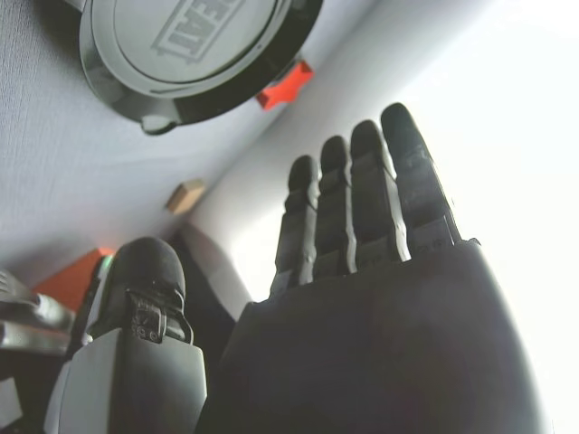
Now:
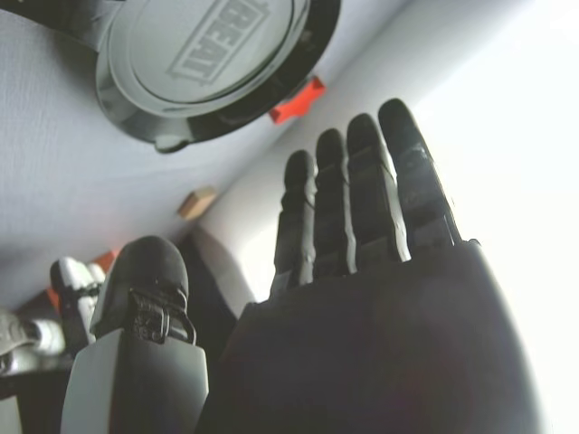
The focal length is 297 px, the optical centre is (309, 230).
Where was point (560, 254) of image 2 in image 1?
[550, 234]
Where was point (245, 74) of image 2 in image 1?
[233, 53]
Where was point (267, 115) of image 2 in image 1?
[255, 99]
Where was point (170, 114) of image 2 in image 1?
[157, 94]
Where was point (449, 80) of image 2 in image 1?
[435, 62]
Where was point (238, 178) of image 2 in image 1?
[227, 171]
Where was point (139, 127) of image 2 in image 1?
[125, 105]
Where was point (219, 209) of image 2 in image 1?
[209, 204]
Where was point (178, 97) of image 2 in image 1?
[164, 75]
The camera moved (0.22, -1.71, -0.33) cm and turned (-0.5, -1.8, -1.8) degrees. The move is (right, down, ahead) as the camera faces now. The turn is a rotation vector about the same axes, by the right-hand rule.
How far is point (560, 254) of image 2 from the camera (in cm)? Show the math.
In image 1: (550, 234)
Lens distortion: small
Without the rotation = (550, 234) rotated by (0.5, 1.8, 1.8) degrees = (566, 239)
Shift in y = 239 − 254 = -15 px
Pixels from centre = 239 − 230 = 9 px
Depth = (focal length × move down − pixels from centre × move ahead) / shift = (297 × (-1.71) − 9 × (-0.33)) / (-15) = (-507.87 − (-2.97)) / (-15) = -504.9 / (-15) = 33.7 cm
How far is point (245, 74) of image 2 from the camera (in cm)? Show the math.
In image 1: (233, 53)
Lens distortion: small
Without the rotation = (233, 53) rotated by (0.5, 1.8, 1.8) degrees = (248, 49)
Shift in y = 49 − 74 = -25 px
Pixels from centre = 49 − 230 = -181 px
Depth = (focal length × move down − pixels from centre × move ahead) / shift = (297 × (-1.71) − (-181) × (-0.33)) / (-25) = (-507.87 − 59.73) / (-25) = -567.6 / (-25) = 22.7 cm
